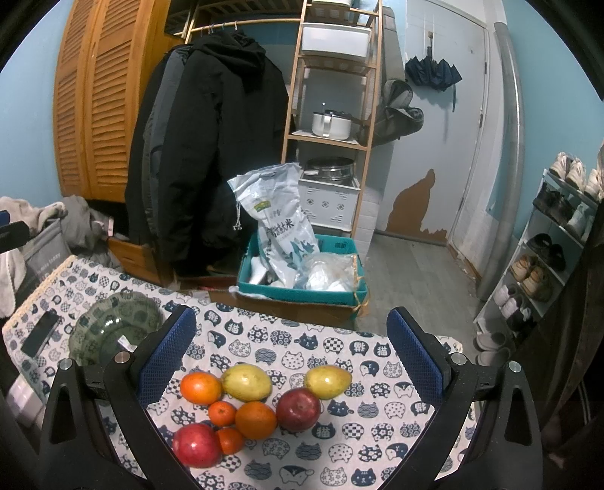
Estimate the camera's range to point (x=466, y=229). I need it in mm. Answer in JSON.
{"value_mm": 1426}

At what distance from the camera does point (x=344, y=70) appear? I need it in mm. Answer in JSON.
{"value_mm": 763}

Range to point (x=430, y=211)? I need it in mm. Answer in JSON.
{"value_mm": 1545}

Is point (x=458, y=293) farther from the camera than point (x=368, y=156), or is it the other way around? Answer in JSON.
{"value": "point (x=458, y=293)"}

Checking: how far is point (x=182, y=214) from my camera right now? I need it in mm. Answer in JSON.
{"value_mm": 643}

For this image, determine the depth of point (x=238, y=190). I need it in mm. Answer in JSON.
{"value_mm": 581}

